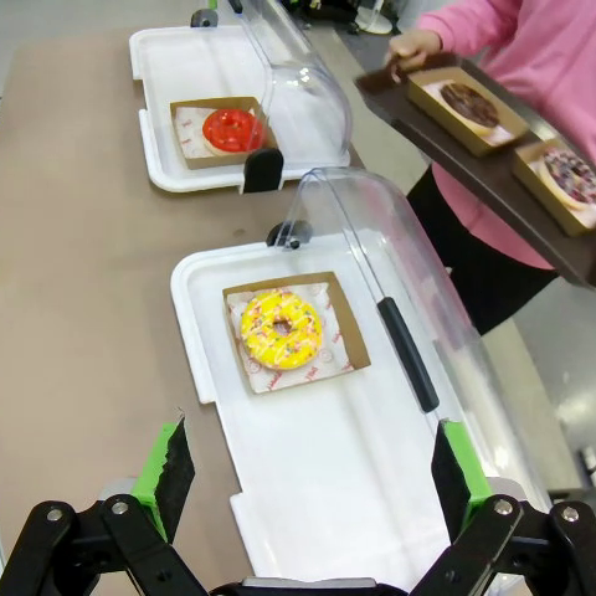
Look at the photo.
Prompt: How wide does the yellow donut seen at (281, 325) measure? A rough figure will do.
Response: I'd say 9 cm.

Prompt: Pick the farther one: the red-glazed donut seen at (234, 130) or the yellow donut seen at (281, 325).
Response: The red-glazed donut is deeper.

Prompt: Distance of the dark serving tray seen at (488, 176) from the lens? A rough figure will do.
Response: I'd say 46 cm.

